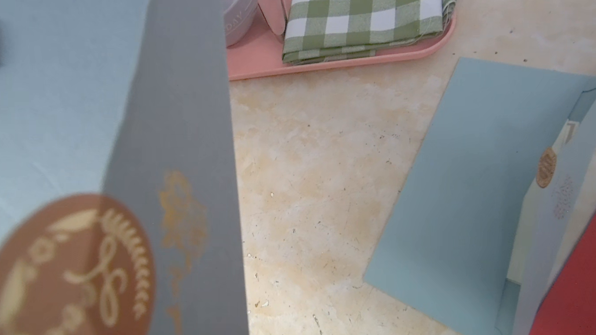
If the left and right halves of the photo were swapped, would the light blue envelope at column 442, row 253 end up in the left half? yes
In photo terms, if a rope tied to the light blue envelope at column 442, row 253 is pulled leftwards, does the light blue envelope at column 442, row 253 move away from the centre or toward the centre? toward the centre
